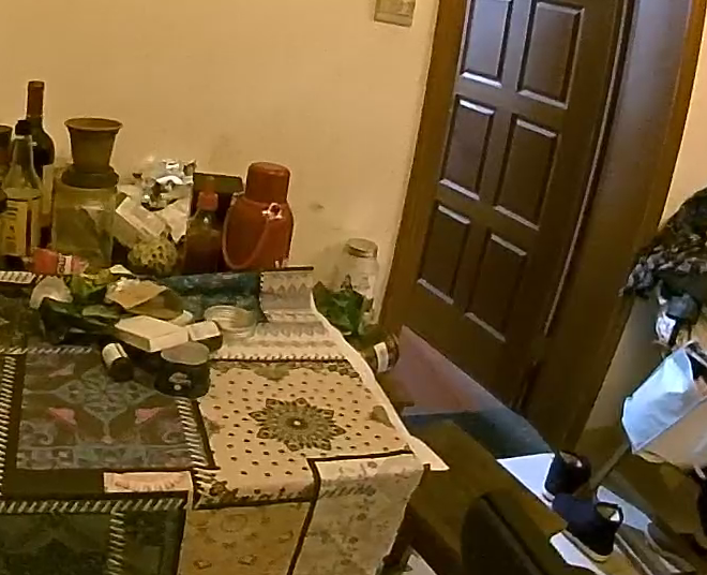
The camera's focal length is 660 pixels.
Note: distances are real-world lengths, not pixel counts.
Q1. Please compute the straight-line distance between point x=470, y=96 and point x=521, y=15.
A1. Somewhere around 14.0 inches.

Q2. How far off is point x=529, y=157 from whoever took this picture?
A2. Depth: 82.1 inches.

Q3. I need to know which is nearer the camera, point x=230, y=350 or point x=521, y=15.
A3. point x=230, y=350

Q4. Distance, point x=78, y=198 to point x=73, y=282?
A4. Roughly 5.7 inches.

